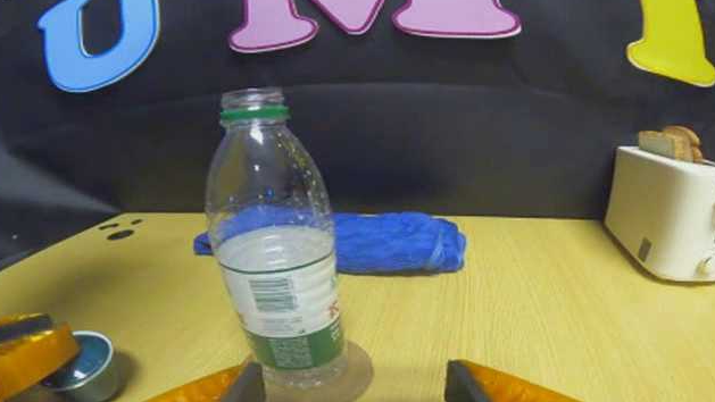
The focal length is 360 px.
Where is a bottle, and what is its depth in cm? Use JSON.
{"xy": [269, 211], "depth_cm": 16.4}
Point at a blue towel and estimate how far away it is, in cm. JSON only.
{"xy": [390, 243], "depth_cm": 41.2}
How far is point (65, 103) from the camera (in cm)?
44.8
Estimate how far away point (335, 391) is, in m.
0.229
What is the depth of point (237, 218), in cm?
16.3
